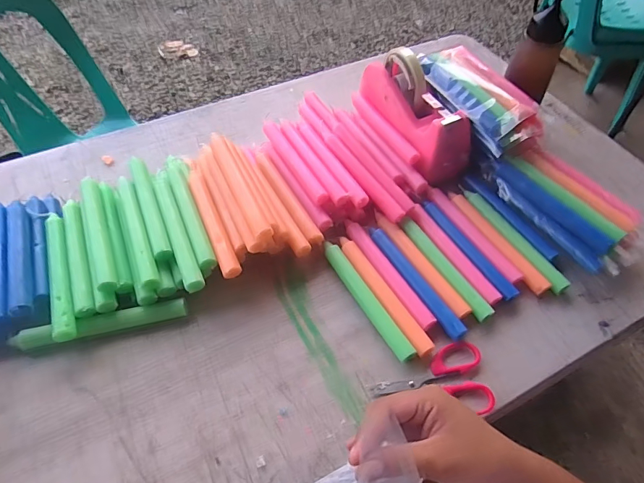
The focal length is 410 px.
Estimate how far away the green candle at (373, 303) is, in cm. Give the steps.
Edges: (325, 242), (410, 360)
Actual size ~ 15.8 cm
Size in the image = sqrt((410 - 325)**2 + (360 - 242)**2) = 145 px
Depth = focal length * actual size / size in the image = 410 * 15.8 / 145 = 44.7 cm
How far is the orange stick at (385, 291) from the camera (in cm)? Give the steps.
Edges: (343, 237), (429, 354)
Actual size ~ 15.9 cm
Size in the image = sqrt((429 - 343)**2 + (354 - 237)**2) = 145 px
Depth = focal length * actual size / size in the image = 410 * 15.9 / 145 = 45.0 cm
